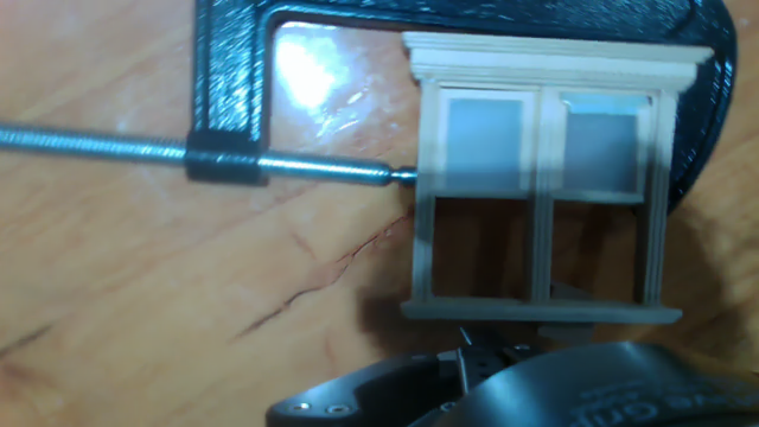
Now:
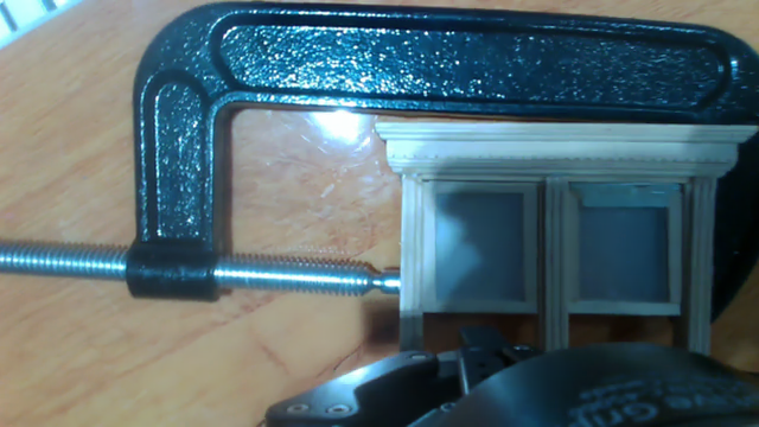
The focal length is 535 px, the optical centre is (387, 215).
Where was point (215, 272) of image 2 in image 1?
[259, 161]
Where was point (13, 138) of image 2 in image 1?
[78, 38]
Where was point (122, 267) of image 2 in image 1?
[180, 152]
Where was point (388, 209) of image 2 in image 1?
[406, 115]
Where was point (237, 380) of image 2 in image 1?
[272, 261]
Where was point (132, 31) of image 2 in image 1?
out of view
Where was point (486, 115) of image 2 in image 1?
[497, 32]
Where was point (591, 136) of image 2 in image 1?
[580, 52]
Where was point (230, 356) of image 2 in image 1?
[266, 240]
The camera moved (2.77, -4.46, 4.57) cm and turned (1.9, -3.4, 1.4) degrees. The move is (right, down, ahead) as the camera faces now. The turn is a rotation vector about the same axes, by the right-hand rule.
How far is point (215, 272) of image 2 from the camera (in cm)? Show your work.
In image 1: (259, 161)
Lens distortion: small
Corrected for the turn = (259, 161) rotated by (-1.9, 3.4, -1.4) degrees = (291, 182)
Shift in y = 182 − 272 = -90 px
Pixels from centre = 182 − 215 = -33 px
Depth = (focal length × move down − pixels from centre × move ahead) / shift = (535 × (-4.46) − (-33) × 4.57) / (-90) = (-2386.1 − (-150.81)) / (-90) = -2235.29 / (-90) = 24.8 cm
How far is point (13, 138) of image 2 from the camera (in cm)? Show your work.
In image 1: (78, 38)
Lens distortion: small
Corrected for the turn = (78, 38) rotated by (-1.9, 3.4, -1.4) degrees = (118, 70)
Shift in x = 118 − 13 = 105 px
Pixels from centre = 118 − 387 = -269 px
Depth = (focal length × move right − pixels from centre × move ahead) / shift = (535 × 2.77 − (-269) × 4.57) / 105 = (1481.95 − (-1229.33)) / 105 = 2711.28 / 105 = 25.8 cm
